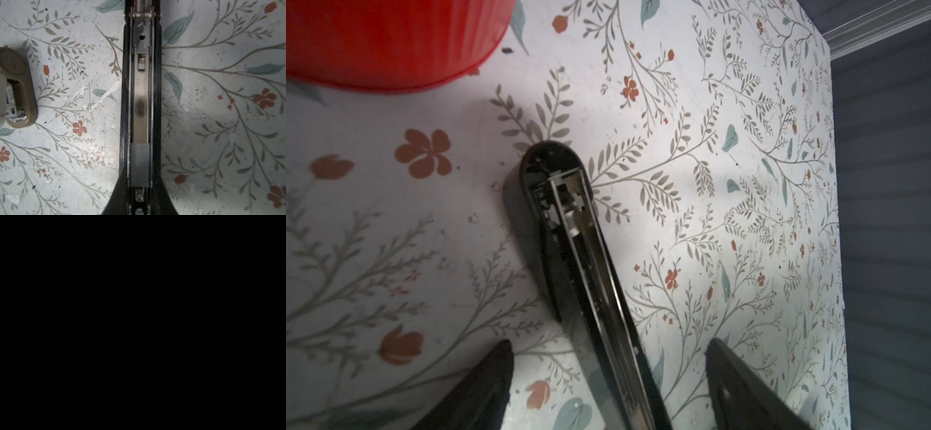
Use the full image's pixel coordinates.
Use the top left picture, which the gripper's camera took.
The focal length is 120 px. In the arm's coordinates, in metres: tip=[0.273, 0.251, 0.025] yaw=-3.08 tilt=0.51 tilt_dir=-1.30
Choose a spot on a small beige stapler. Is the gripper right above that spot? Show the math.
Small beige stapler: pixel (3, 89)
Going straight down, the gripper lands at: (141, 164)
Offset right in the picture ≈ -0.109 m
Offset up in the picture ≈ 0.063 m
Picture right, in the arm's axes = (cos(yaw), sin(yaw)) = (cos(-3.08), sin(-3.08)) = (-0.998, -0.062)
Picture up, in the arm's axes = (-sin(yaw), cos(yaw)) = (0.062, -0.998)
Move = offset right · picture right + offset up · picture up = -0.109 · (-0.998, -0.062) + 0.063 · (0.062, -0.998) = (0.113, -0.056) m
Target = tip + move = (0.273, 0.251) + (0.113, -0.056) = (0.386, 0.195) m
Length of the move = √(0.113² + (-0.056)²) = 0.126 m
Lined up (within 0.02 m)? 0.126 ≥ 0.02, so no
